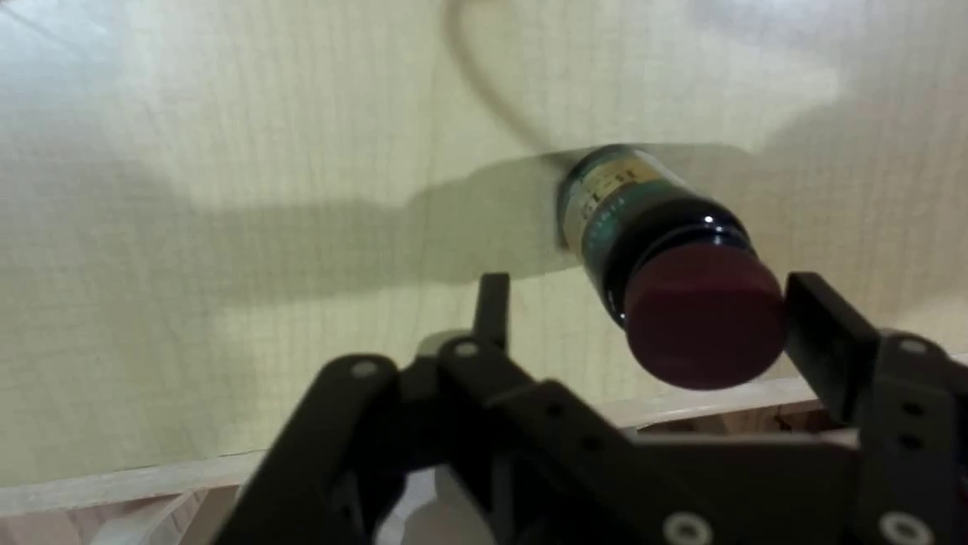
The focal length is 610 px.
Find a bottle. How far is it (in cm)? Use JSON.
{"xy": [659, 242], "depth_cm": 16.5}
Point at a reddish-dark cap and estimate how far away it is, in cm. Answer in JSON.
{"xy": [704, 303], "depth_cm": 15.2}
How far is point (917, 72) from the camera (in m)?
0.242
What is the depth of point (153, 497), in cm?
25.6
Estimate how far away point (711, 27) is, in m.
0.221
